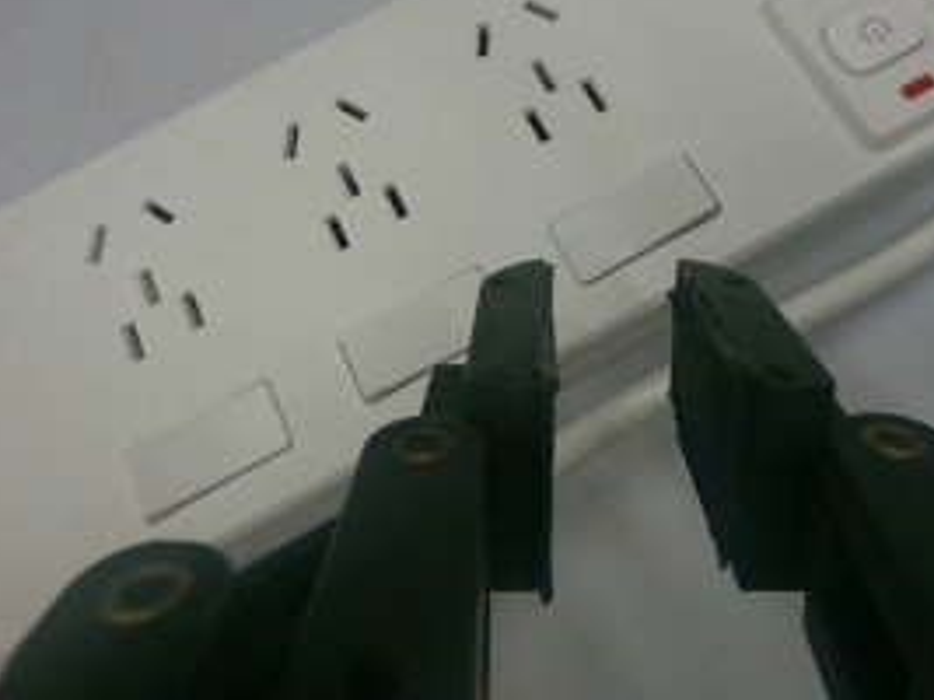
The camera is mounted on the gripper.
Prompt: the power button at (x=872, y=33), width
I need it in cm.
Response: About 1.8 cm

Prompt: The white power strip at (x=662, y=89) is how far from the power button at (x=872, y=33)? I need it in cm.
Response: About 4.1 cm

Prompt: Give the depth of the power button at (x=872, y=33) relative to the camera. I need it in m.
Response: About 0.144 m

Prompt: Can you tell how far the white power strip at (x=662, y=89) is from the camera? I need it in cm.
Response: About 14.9 cm

